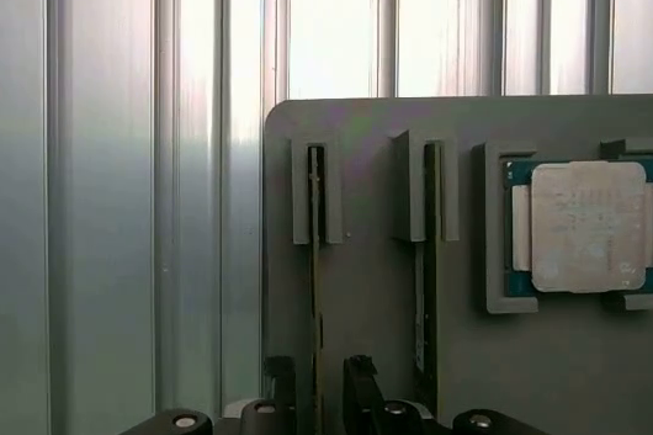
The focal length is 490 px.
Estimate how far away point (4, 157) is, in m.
0.179
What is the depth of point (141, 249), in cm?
17.9
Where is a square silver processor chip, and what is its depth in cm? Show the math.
Pixel: (587, 203)
Endpoints: (587, 161), (589, 292)
Span in the image = √((589 − 587)² + (292 − 161)²) = 131 px
True span ≈ 4.3 cm
Distance = focal length × true span ÷ span in the image = 490 × 4.3 ÷ 131 = 16.1 cm
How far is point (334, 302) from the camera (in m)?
0.175
